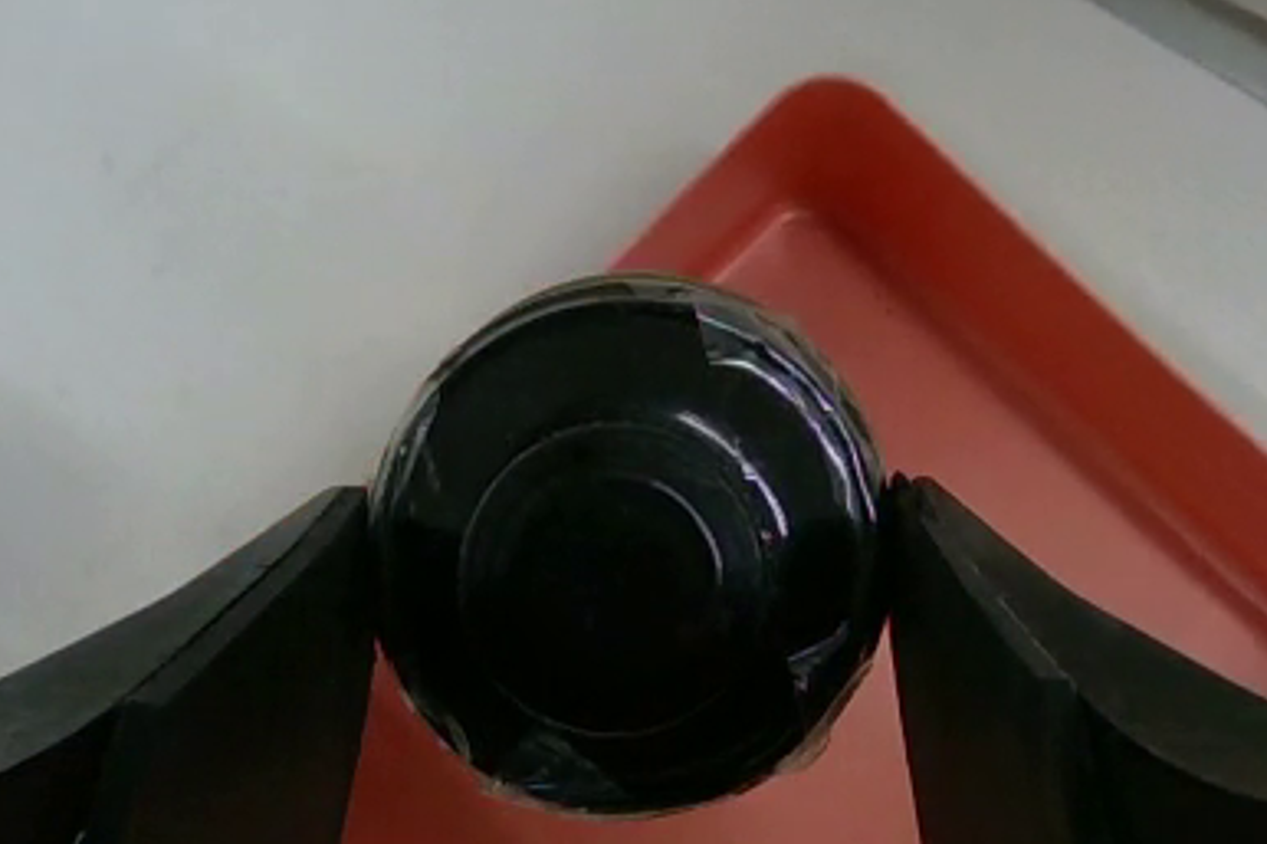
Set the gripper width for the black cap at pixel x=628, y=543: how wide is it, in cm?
5.2 centimetres

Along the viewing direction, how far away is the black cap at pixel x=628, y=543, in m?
0.127 metres

